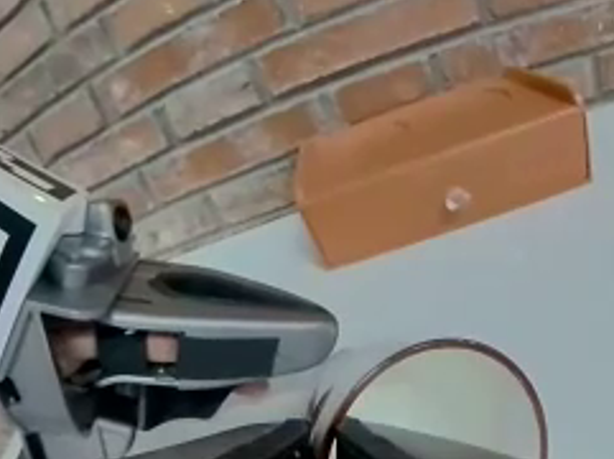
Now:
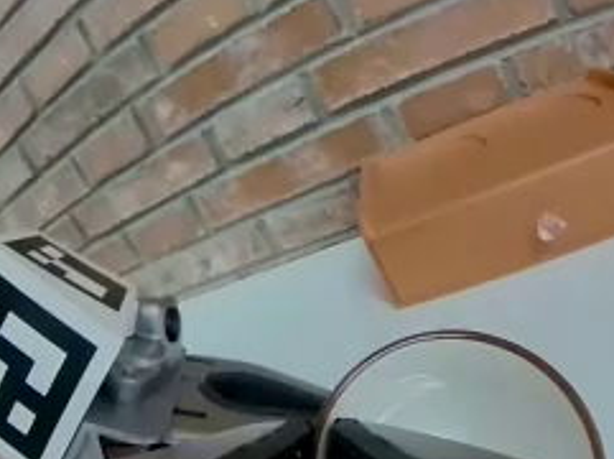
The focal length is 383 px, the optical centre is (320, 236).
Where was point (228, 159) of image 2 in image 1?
[177, 137]
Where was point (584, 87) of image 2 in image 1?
[499, 83]
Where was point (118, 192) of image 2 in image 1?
[72, 166]
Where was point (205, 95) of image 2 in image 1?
[158, 77]
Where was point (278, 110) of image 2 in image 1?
[226, 93]
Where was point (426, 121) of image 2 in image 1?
[359, 108]
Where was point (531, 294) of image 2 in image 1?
[442, 260]
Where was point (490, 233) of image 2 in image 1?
[405, 203]
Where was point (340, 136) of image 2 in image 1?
[281, 119]
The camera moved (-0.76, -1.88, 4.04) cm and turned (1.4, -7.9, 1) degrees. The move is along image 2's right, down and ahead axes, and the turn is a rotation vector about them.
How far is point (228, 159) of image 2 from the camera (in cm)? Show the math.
Same point in image 1: (177, 137)
Lens distortion: too large to triangulate
Estimated depth ≈ 40.5 cm
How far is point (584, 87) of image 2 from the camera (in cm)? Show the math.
Same point in image 1: (499, 83)
Lens distortion: too large to triangulate
Estimated depth ≈ 29.3 cm
